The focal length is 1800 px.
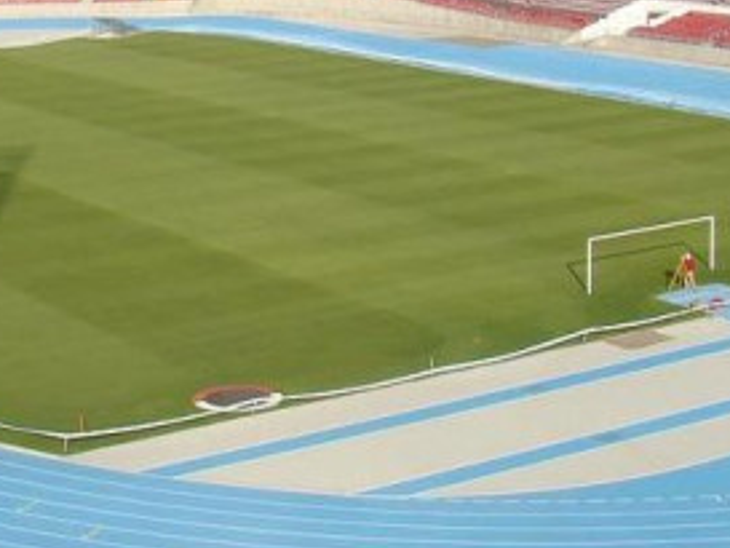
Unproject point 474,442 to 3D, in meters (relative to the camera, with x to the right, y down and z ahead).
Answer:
(1.58, 2.44, 26.27)

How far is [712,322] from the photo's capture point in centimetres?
3192

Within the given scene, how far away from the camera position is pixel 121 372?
94.9ft

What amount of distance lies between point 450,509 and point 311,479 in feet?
6.80

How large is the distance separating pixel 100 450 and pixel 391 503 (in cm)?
455

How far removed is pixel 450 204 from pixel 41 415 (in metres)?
15.2

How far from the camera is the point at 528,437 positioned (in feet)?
86.9

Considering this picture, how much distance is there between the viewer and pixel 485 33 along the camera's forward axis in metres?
71.1

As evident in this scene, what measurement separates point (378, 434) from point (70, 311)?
7.95 m

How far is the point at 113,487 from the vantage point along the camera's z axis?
24.7 metres

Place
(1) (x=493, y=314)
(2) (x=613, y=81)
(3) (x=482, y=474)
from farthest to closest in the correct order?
(2) (x=613, y=81)
(1) (x=493, y=314)
(3) (x=482, y=474)

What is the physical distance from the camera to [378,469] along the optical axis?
25300 mm

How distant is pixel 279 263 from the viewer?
35.2 metres

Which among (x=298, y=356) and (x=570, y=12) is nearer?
(x=298, y=356)

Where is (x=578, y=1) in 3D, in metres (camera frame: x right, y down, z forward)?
(8.42, -10.77, 71.34)

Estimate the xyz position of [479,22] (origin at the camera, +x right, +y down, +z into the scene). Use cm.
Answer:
(455, -998, 7151)

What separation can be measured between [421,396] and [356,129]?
872 inches

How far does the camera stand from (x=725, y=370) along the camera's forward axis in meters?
29.3

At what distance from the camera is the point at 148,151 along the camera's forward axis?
46635 millimetres

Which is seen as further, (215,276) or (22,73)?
(22,73)

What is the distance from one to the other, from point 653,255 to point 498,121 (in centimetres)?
1535

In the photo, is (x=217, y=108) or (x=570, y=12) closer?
(x=217, y=108)

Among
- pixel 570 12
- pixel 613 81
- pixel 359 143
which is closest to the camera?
pixel 359 143
